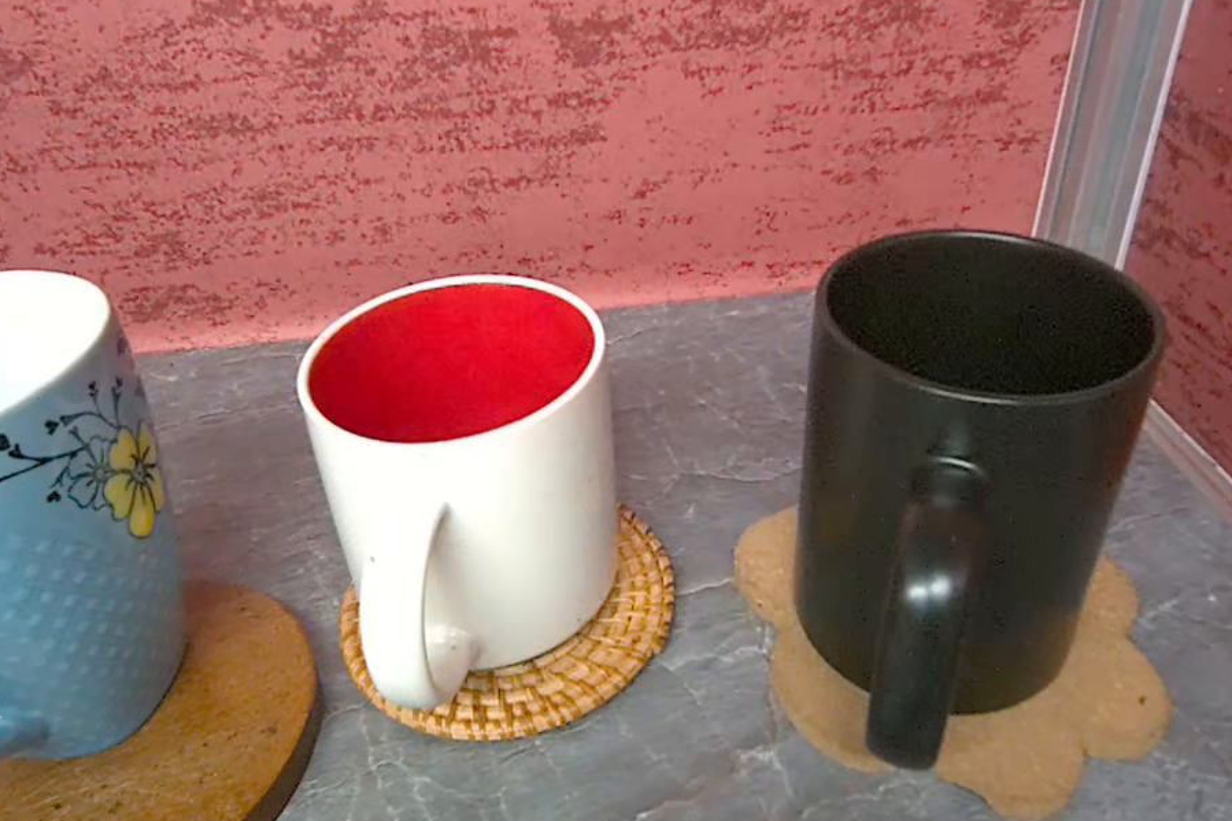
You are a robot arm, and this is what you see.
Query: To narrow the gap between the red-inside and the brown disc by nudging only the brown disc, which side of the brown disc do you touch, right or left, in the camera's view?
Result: left
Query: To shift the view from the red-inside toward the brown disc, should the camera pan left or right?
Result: left
